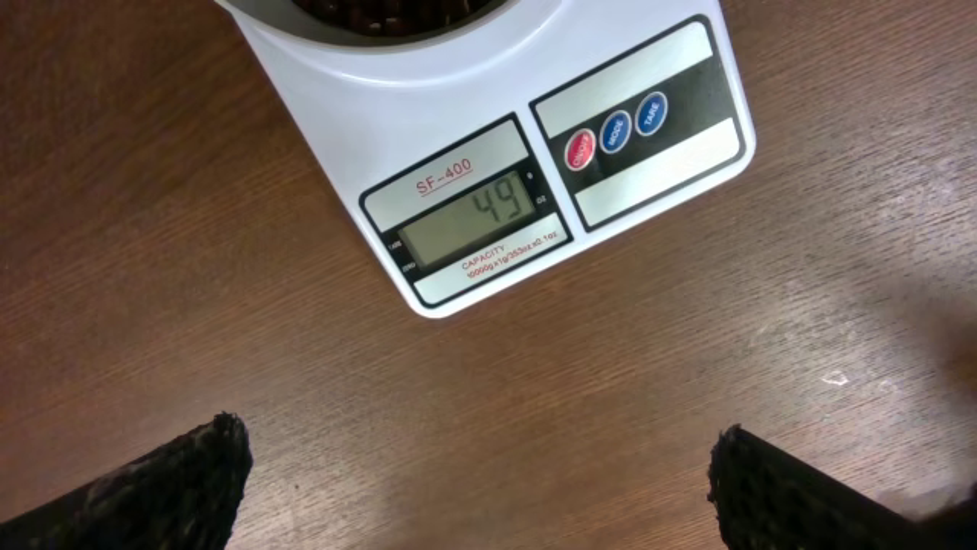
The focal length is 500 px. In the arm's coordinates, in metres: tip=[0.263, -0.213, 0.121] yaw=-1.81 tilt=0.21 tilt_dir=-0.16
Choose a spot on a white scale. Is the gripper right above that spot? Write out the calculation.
White scale: at (612, 199)
Where the gripper would land: (492, 289)
Error right in the picture ≈ 0.048 m
Error up in the picture ≈ 0.037 m
Picture right, in the arm's axes = (cos(yaw), sin(yaw)) = (cos(-1.81), sin(-1.81)) = (-0.237, -0.972)
Picture up, in the arm's axes = (-sin(yaw), cos(yaw)) = (0.972, -0.237)
Move = error right × picture right + error up × picture up = 0.048 × (-0.237, -0.972) + 0.037 × (0.972, -0.237) = (0.025, -0.055) m
Goal = tip + move = (0.263, -0.213) + (0.025, -0.055) = (0.288, -0.268) m
Distance to move = √(0.025² + (-0.055)²) = 0.060 m
Lined up (within 0.02 m)? 0.060 ≥ 0.02, so no
